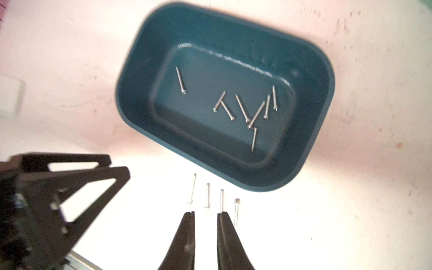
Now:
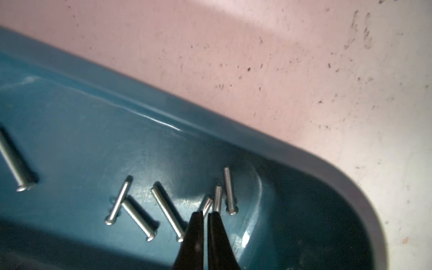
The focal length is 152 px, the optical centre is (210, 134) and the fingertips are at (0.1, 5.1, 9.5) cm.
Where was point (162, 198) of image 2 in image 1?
[240, 101]
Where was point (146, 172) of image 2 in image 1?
[233, 89]
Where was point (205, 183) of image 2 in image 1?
[262, 95]
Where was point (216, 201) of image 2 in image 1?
[267, 103]
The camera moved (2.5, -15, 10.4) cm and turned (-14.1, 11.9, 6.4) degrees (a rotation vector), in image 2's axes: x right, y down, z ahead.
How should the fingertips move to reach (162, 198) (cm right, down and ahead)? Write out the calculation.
Same point in image 1: (240, 101)
Lens distortion: small
Without the rotation = (240, 101) rotated by (14.1, -11.9, -6.4) degrees = (203, 58)
Parallax in y = 58 - 198 = -140 px
Pixels from centre = 58 - 134 = -76 px
Depth = (focal length · move down - pixels from centre · move ahead) / parallax = (152 · (-15) - (-76) · 10.4) / (-140) = (-2280 - (-790.4)) / (-140) = -1489.6 / (-140) = 10.6 cm
Right of the camera ≈ -3.4 cm
Down from the camera ≈ 4.2 cm
Offset = (right, down, depth) - fingertips = (-3.4, 4.2, 10.6) - (0.1, 5.1, 9.5) = (-3.5, -0.9, 1.1) cm
Would closing now pinch that exact spot? maybe
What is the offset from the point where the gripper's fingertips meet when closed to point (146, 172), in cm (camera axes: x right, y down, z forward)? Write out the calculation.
Same point in image 1: (233, 89)
Lens distortion: small
Without the rotation = (233, 89) rotated by (14.1, -11.9, -6.4) degrees = (194, 44)
Parallax in y = 44 - 172 = -128 px
Pixels from centre = 44 - 134 = -90 px
Depth = (focal length · move down - pixels from centre · move ahead) / parallax = (152 · (-15) - (-90) · 10.4) / (-128) = (-2280 - (-936)) / (-128) = -1344 / (-128) = 10.5 cm
Right of the camera = (x - centre x) · depth / focal length = (146 - 210) · 10.5 / 152 = -4.4 cm
Down from the camera = (y - centre y) · depth / focal length = (172 - 134) · 10.5 / 152 = 2.6 cm
Offset = (right, down, depth) - fingertips = (-4.4, 2.6, 10.5) - (0.1, 5.1, 9.5) = (-4.5, -2.5, 1.0) cm
Would closing now pinch that exact spot? no
